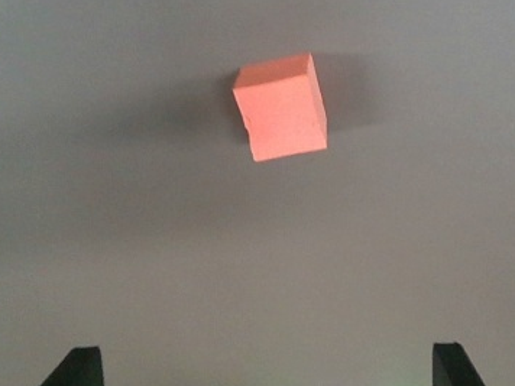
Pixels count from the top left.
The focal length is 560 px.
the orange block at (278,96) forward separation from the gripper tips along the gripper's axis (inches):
10.6
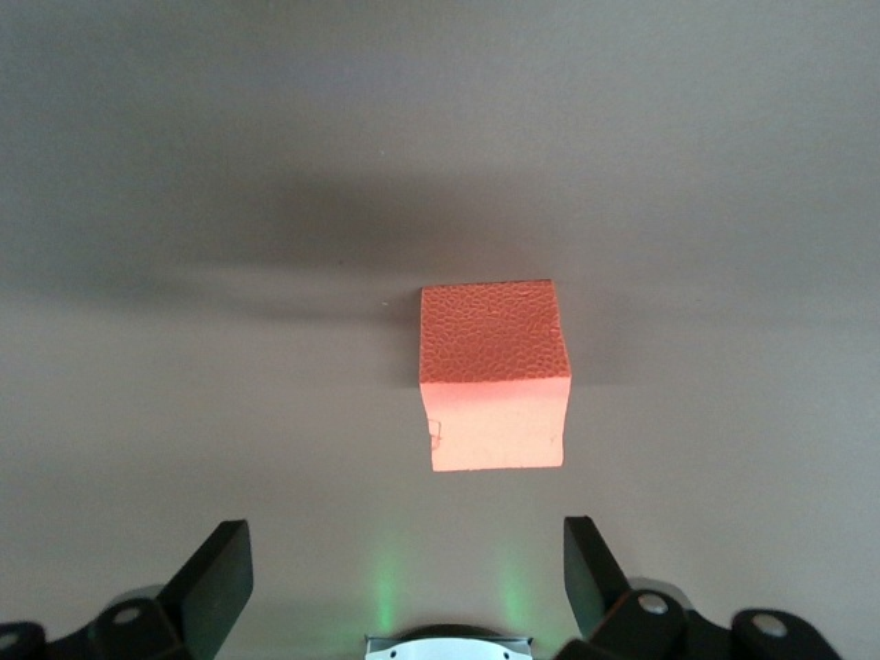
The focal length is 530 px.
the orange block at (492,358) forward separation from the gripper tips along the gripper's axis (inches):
2.0
